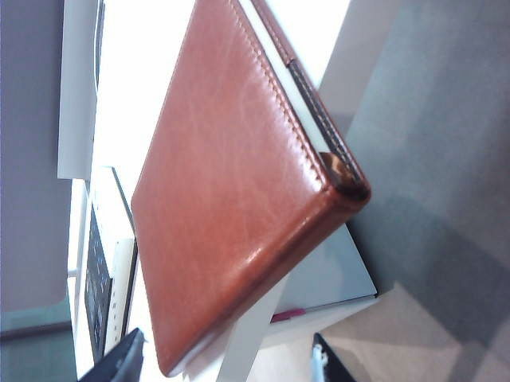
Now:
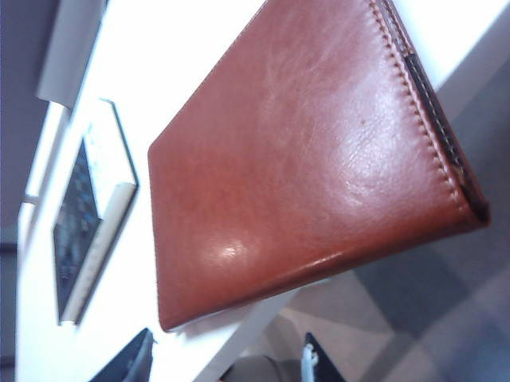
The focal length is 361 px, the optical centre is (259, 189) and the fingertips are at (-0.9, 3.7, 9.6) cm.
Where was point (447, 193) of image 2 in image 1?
[315, 180]
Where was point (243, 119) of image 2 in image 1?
[182, 156]
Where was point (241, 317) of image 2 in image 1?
[224, 349]
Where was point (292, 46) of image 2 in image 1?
[200, 79]
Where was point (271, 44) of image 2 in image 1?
[188, 83]
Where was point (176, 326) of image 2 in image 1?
[174, 368]
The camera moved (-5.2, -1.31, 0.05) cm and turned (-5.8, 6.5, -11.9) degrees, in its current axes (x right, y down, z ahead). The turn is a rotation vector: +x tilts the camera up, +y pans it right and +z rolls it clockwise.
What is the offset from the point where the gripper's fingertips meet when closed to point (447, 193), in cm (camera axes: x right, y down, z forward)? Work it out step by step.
In image 1: (315, 180)
Lens distortion: small
With the camera's turn undone = (315, 180) rotated by (5.8, -6.5, 11.9) degrees = (279, 151)
Shift in x = 279 − 447 = -168 px
Pixels from centre = 279 − 259 = 20 px
Depth = (focal length × move right − pixels from centre × move ahead) ÷ shift = (361 × (-5.2) − 20 × 0.05) ÷ (-168) = (-1877.2 − 1) ÷ (-168) = -1878.2 ÷ (-168) = 11.2 cm
Right of the camera = (x − centre x) × depth ÷ focal length = (447 − 259) × 11.2 ÷ 361 = 5.8 cm
Down from the camera = (y − centre y) × depth ÷ focal length = (193 − 189) × 11.2 ÷ 361 = 0.1 cm
From the fingertips = (right, down, depth) − fingertips = (5.8, 0.1, 11.2) − (-0.9, 3.7, 9.6) = (6.7, -3.6, 1.6) cm
Is that point where the fingertips would close? no
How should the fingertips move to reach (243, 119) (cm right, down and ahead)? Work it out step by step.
In image 1: (182, 156)
Lens distortion: small
With the camera's turn undone = (182, 156) rotated by (5.8, -6.5, 11.9) degrees = (149, 97)
Shift in x = 149 − 243 = -94 px
Pixels from centre = 149 − 259 = -110 px
Depth = (focal length × move right − pixels from centre × move ahead) ÷ shift = (361 × (-5.2) − (-110) × 0.05) ÷ (-94) = (-1877.2 − (-5.5)) ÷ (-94) = -1871.7 ÷ (-94) = 19.9 cm
Right of the camera = (x − centre x) × depth ÷ focal length = (243 − 259) × 19.9 ÷ 361 = -0.9 cm
Down from the camera = (y − centre y) × depth ÷ focal length = (119 − 189) × 19.9 ÷ 361 = -3.9 cm
From the fingertips = (right, down, depth) − fingertips = (-0.9, -3.9, 19.9) − (-0.9, 3.7, 9.6) = (0.0, -7.6, 10.3) cm
Is that point where the fingertips would close? no
